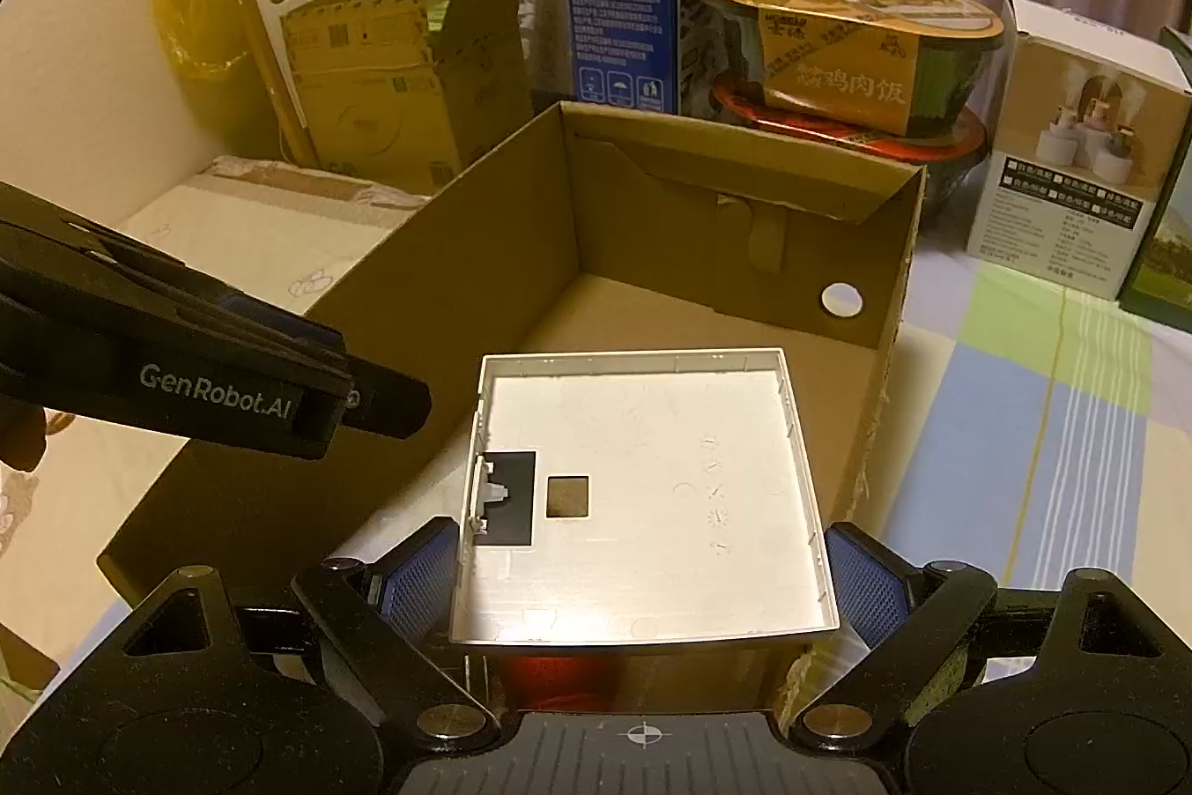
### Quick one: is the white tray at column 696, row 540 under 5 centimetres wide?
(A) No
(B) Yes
(A) No

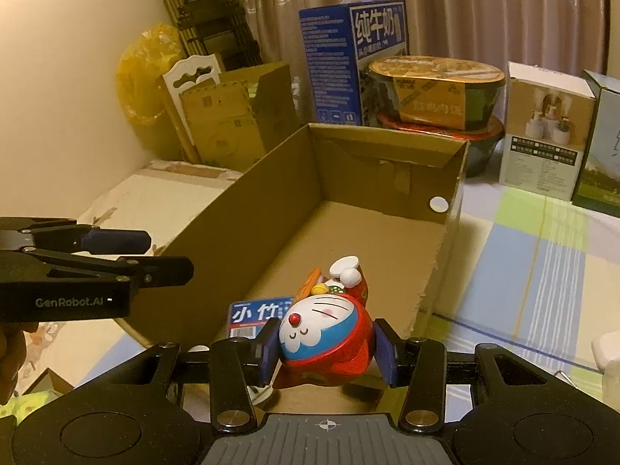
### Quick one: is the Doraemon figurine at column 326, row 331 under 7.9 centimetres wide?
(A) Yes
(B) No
(A) Yes

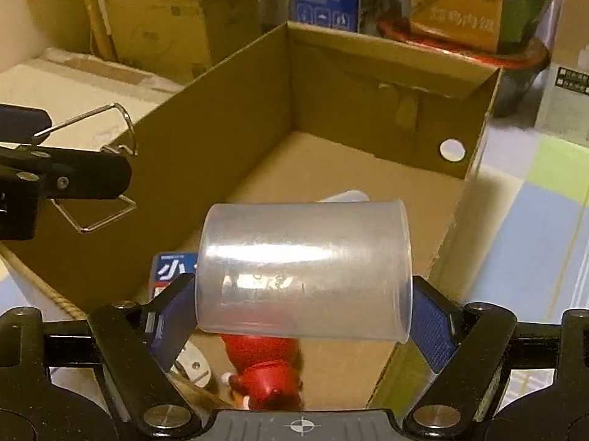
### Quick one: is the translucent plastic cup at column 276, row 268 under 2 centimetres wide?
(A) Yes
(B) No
(B) No

